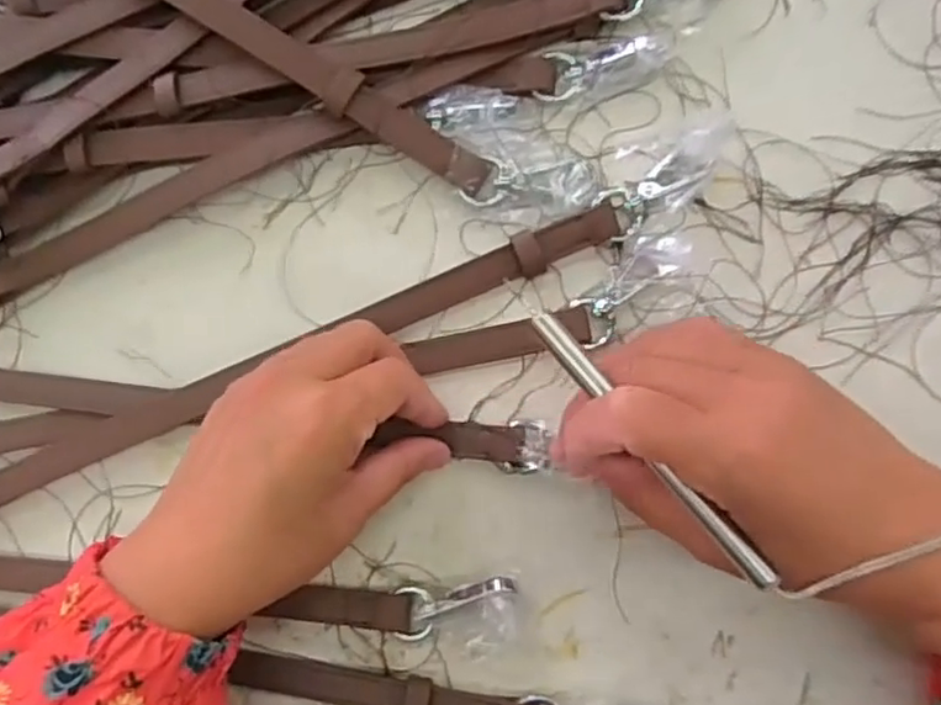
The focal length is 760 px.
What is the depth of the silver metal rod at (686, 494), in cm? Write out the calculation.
Edge pixels: (536, 314), (773, 590)
Physical size ≈ 12.8 cm
Apparent size = √((773 - 536)² + (590 - 314)²) = 364 px
Depth = focal length × physical size / apparent size = 760 × 12.8 / 364 = 26.7 cm
